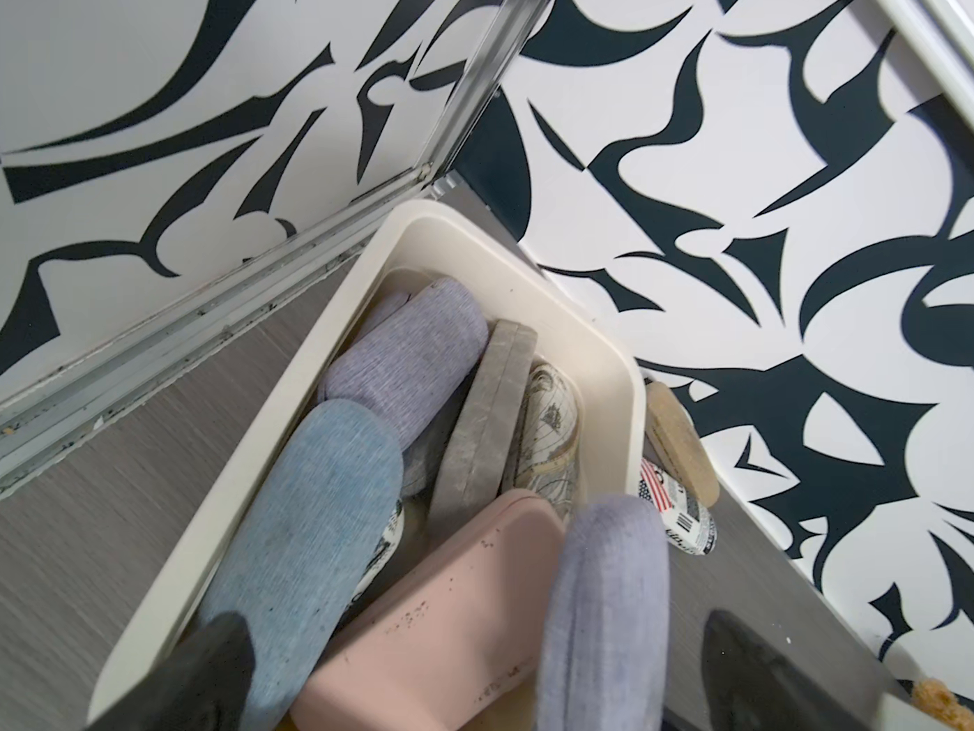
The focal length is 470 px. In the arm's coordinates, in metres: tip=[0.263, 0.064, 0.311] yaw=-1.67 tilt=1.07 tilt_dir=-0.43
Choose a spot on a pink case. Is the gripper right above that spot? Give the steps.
Pink case: at (440, 649)
Spot straight below the gripper: (299, 650)
Offset right in the picture ~ 0.068 m
Offset up in the picture ~ 0.001 m
Picture right, in the arm's axes = (cos(yaw), sin(yaw)) = (cos(-1.67), sin(-1.67)) = (-0.099, -0.995)
Picture up, in the arm's axes = (-sin(yaw), cos(yaw)) = (0.995, -0.099)
Move = offset right * picture right + offset up * picture up = 0.068 * (-0.099, -0.995) + 0.001 * (0.995, -0.099) = (-0.006, -0.068) m
Target = tip + move = (0.263, 0.064) + (-0.006, -0.068) = (0.257, -0.004) m
Length of the move = sqrt((-0.006)**2 + (-0.068)**2) = 0.068 m
Lined up (within 0.02 m)? 0.068 >= 0.02, so no
